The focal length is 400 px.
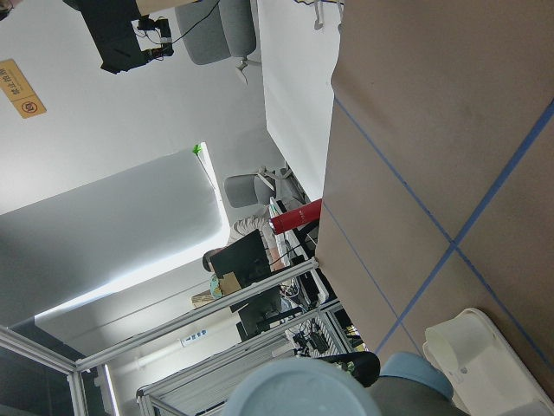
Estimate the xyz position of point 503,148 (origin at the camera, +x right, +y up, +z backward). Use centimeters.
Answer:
(27.5, 7.1, -48.8)

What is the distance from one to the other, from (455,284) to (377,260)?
28.8 cm

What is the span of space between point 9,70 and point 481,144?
273.1 cm

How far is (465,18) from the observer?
1.532 feet

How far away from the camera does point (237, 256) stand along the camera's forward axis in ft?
7.485

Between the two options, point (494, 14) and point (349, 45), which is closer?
point (494, 14)

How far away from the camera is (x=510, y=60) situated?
1.418 feet

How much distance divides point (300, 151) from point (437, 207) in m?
0.929

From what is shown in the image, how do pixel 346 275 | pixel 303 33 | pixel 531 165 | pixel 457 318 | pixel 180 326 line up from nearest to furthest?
1. pixel 531 165
2. pixel 457 318
3. pixel 303 33
4. pixel 346 275
5. pixel 180 326

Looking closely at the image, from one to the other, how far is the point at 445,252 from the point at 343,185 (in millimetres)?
362

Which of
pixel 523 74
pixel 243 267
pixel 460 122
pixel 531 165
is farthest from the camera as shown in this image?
pixel 243 267

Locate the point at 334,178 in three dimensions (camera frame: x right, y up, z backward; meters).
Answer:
(0.147, 0.074, -1.043)

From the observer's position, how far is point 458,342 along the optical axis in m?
0.624

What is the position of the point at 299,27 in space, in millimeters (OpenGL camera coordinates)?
(60, 511, -1141)

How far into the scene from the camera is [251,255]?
232.3 cm

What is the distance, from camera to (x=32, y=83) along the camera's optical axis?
2487 mm

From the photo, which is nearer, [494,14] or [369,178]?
[494,14]

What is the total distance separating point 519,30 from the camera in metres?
0.409

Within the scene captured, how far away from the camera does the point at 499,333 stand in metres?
0.626

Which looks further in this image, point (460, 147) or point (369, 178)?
point (369, 178)

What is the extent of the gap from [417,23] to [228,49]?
2.130 meters

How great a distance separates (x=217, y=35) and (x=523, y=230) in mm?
2266

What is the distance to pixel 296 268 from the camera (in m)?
1.493
